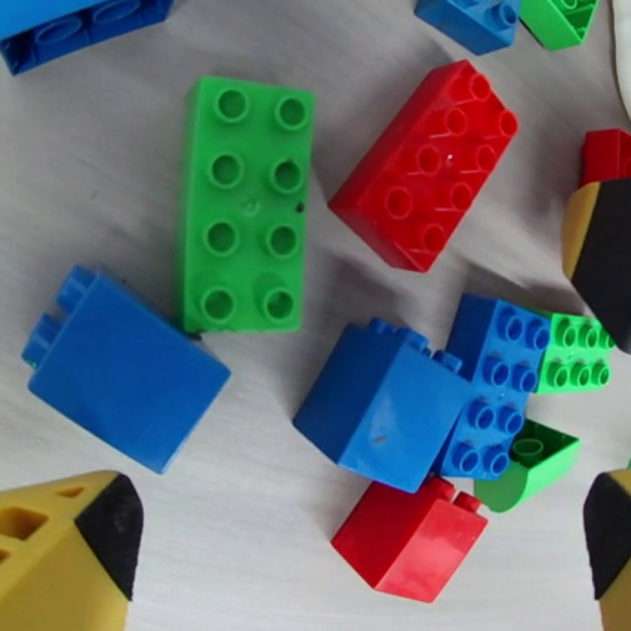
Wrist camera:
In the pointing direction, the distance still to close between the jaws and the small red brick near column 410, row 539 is 1.4 in.
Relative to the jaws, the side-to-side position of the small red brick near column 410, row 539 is 0.7 in right.
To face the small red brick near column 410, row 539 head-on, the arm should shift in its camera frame down.
